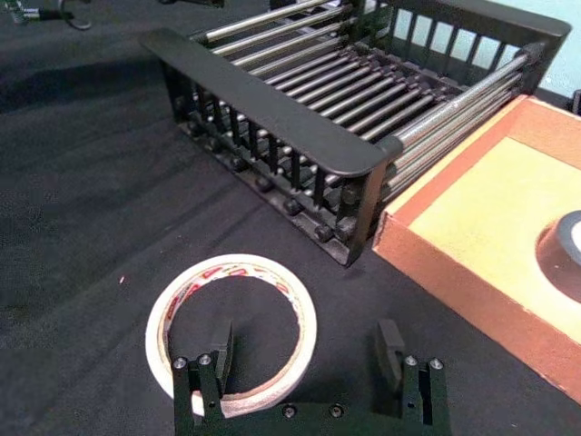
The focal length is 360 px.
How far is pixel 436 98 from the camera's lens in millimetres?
350

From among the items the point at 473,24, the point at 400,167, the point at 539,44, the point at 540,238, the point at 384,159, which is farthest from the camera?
the point at 473,24

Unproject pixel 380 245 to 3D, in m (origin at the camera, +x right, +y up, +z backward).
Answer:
(0.057, -0.015, -0.233)

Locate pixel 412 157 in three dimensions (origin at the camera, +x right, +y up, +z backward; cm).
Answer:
(7.3, 4.0, -21.9)

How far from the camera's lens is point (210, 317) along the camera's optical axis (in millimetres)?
210

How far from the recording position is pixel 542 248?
0.764ft

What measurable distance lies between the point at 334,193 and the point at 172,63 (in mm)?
142

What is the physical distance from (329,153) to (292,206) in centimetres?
8.4

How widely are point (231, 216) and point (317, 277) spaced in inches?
3.16

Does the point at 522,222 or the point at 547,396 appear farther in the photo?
the point at 522,222

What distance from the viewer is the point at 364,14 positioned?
39.7 centimetres

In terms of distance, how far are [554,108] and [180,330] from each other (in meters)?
0.331

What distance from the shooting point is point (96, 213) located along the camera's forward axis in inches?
10.45

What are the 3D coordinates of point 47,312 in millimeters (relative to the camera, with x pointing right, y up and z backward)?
(-147, -53, -212)

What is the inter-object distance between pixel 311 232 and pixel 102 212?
0.517 feet

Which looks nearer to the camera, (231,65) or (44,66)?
(231,65)

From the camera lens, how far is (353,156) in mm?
170

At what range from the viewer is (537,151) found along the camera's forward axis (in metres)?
0.313

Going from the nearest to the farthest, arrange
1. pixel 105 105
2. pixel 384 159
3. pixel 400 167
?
pixel 384 159 → pixel 400 167 → pixel 105 105

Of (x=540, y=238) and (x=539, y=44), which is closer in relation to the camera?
(x=540, y=238)

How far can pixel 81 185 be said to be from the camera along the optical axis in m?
0.285

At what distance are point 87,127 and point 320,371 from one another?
1.014 feet

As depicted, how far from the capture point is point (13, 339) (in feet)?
0.659
